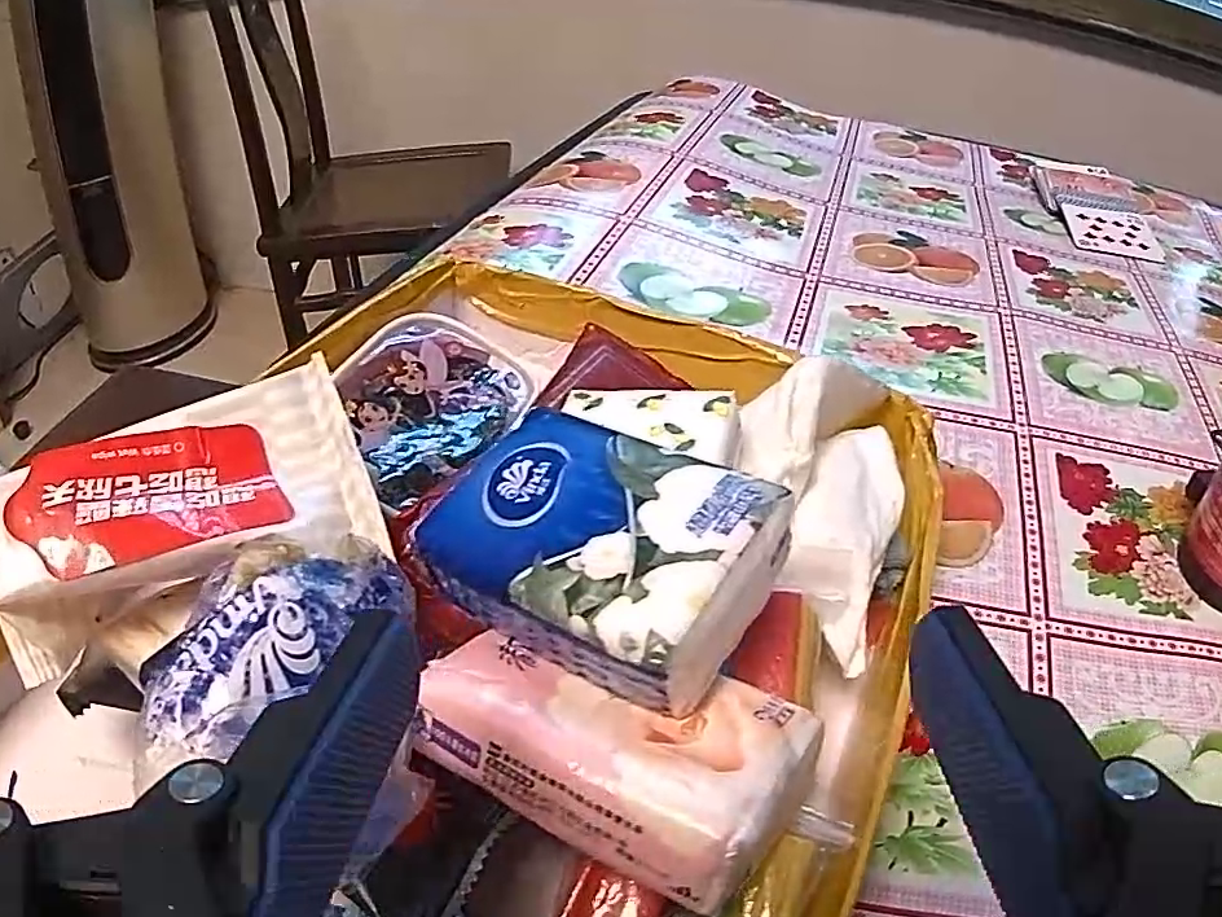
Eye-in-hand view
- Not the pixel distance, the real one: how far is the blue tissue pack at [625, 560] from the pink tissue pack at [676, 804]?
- About 0.051 m
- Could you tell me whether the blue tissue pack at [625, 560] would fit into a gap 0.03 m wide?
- No
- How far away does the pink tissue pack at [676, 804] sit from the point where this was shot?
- About 0.133 m
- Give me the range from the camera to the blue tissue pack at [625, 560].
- About 0.162 m
